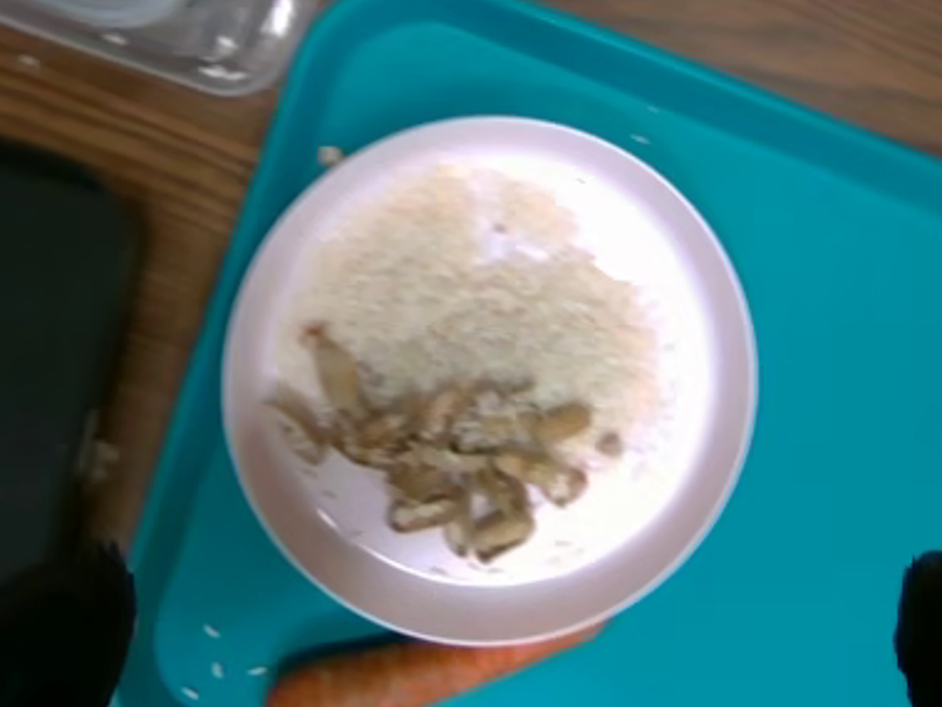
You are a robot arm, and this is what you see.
**Question:** How much lateral travel brings the tool tip in line with the carrot? No need to be exact.
**Answer:** Left: 6 centimetres

**Question:** How much left-right adjustment before the fingers are lined up with the round white plate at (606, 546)? No need to be exact.
**Answer:** Right: 3 centimetres

**Question:** Would the carrot remain out ahead of the end effector after it moves 5.4 centimetres forward? Return a boolean.
**Answer:** True

**Question:** Forward distance along the gripper's pointing direction, fingertips to the round white plate? No need to be exact.
**Answer:** 16 centimetres

**Question:** how far up or down should you move the gripper, in its own frame, to line up on the carrot? No need to be exact.
**Answer:** Down: 18 centimetres

